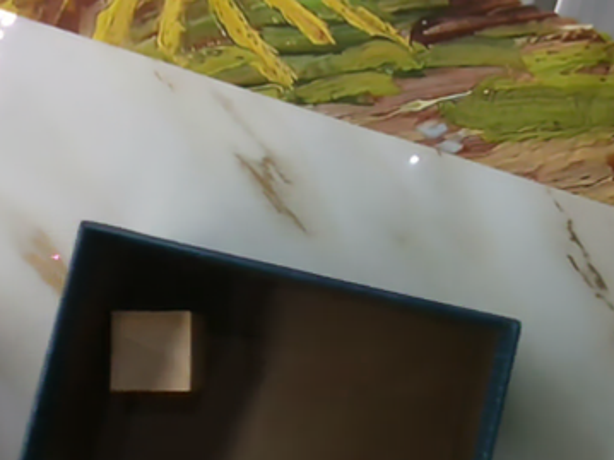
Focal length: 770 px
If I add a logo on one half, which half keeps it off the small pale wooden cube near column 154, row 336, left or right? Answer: right
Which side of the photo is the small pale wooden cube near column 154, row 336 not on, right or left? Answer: right
